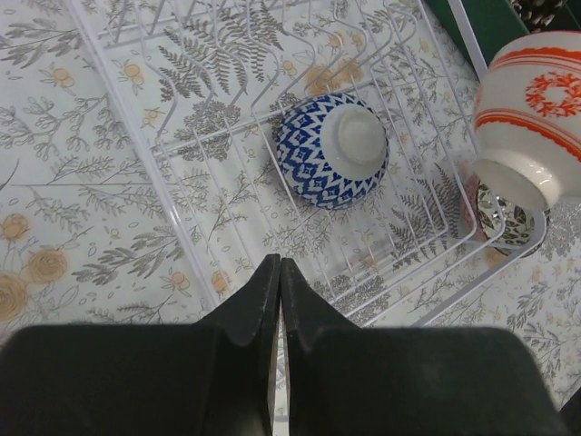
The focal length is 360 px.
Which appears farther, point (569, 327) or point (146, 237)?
point (569, 327)

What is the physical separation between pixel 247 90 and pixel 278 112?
45 mm

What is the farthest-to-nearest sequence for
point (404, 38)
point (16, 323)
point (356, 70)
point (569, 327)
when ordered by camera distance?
point (569, 327) → point (404, 38) → point (356, 70) → point (16, 323)

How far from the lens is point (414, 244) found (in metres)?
0.415

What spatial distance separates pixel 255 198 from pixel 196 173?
6.1cm

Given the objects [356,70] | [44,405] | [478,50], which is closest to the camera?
[44,405]

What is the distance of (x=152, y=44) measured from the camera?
1.086 feet

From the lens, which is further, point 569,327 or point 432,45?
point 569,327

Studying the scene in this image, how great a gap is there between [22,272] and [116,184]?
101 mm

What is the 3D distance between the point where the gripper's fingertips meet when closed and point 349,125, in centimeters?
19.4

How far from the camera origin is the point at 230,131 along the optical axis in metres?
0.347

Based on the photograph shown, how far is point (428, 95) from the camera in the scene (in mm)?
442

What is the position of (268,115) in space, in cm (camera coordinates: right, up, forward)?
(-1.5, 10.6, 35.8)

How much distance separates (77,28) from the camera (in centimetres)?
31.0

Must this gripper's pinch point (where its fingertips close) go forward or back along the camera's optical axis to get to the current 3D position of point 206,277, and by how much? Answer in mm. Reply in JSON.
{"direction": "forward", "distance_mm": 181}

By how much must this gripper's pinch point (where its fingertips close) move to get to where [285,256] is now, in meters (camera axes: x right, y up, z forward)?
(0.003, -0.017, 0.209)

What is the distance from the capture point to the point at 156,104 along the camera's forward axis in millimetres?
328

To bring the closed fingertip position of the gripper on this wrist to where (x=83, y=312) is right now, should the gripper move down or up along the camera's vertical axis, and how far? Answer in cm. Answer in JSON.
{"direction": "down", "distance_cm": 5.8}

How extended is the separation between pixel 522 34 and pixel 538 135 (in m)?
0.298

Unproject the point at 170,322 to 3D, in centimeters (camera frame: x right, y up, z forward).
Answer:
(-10.1, -9.0, 31.7)

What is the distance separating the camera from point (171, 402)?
33mm

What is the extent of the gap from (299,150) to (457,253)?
258 millimetres

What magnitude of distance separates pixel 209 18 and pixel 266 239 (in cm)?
22.7

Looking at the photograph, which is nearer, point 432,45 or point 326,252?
point 326,252

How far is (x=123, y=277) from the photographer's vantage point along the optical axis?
0.307 meters

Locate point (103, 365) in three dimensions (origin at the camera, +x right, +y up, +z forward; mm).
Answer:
(-16, -13, 32)

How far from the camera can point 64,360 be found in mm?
32
